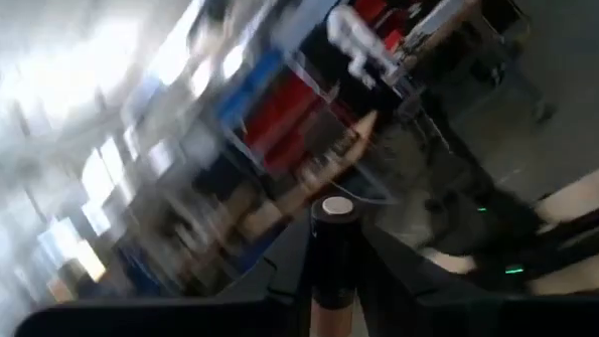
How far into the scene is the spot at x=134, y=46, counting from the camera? It's 334.8cm away.
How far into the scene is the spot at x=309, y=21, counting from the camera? It's 324.2cm away.
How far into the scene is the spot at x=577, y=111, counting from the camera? It's 216.8cm away.
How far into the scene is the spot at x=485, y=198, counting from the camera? It's 39.4cm away.
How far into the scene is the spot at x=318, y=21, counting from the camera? It's 323.2cm away.
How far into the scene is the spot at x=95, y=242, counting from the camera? It's 378.6cm away.
